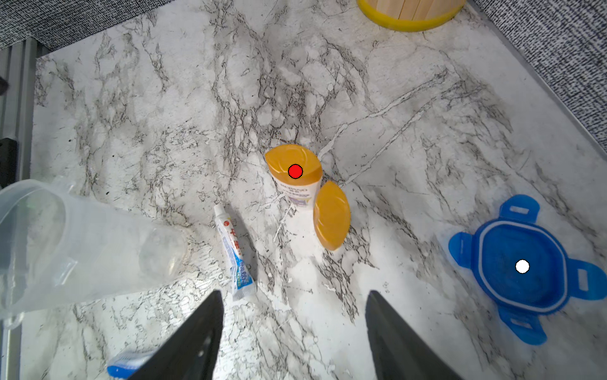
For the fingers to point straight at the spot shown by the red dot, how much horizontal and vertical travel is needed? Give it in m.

0.001 m to the left; 0.030 m up

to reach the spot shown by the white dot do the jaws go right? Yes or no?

yes

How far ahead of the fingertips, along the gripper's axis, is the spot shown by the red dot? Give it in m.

0.070 m

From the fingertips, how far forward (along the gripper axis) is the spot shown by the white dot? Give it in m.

0.096 m

